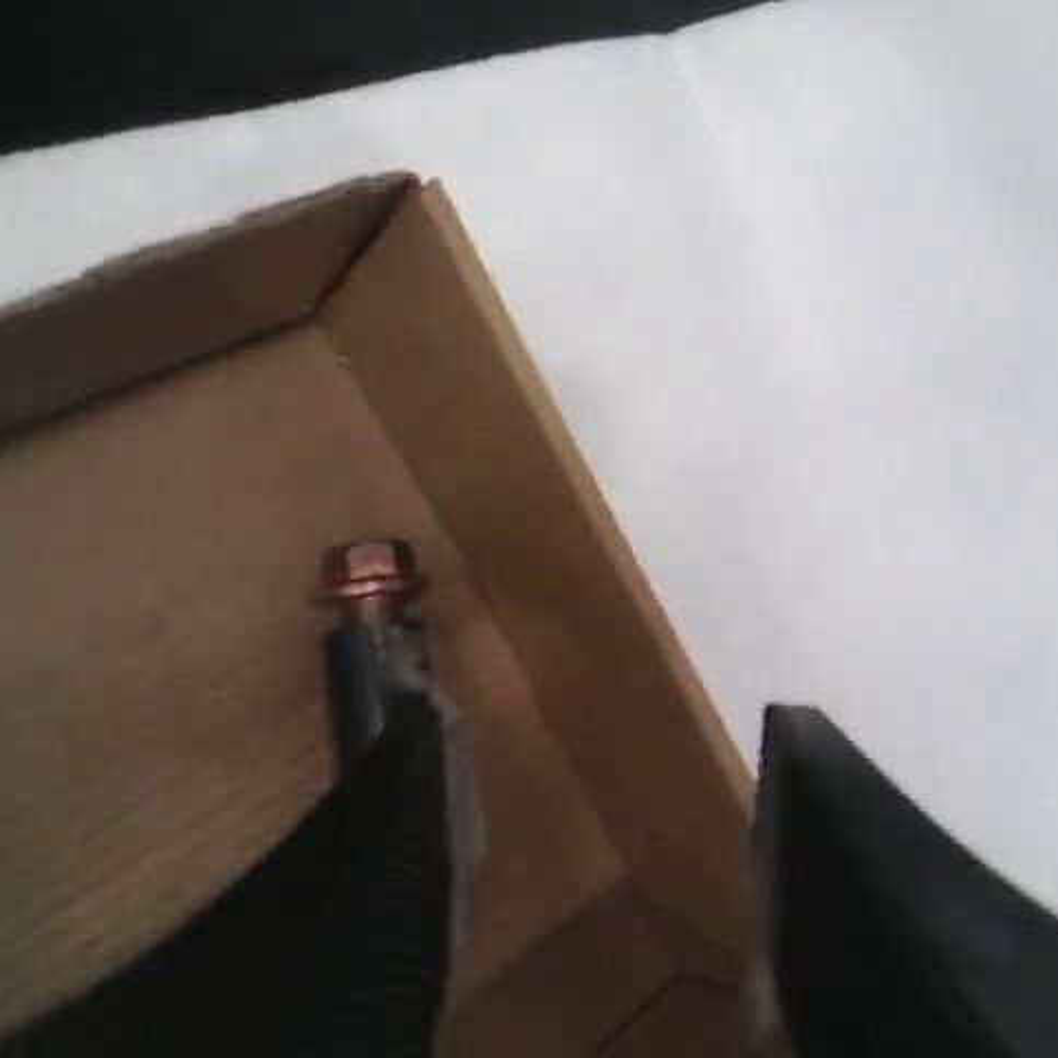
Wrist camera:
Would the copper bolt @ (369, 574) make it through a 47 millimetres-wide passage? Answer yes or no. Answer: Yes.
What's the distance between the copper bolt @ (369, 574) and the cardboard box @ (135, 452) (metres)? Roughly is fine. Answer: 0.05 metres.
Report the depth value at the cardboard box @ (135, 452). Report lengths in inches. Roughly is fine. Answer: 8 inches.
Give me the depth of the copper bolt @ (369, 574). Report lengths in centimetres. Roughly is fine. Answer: 21 centimetres.
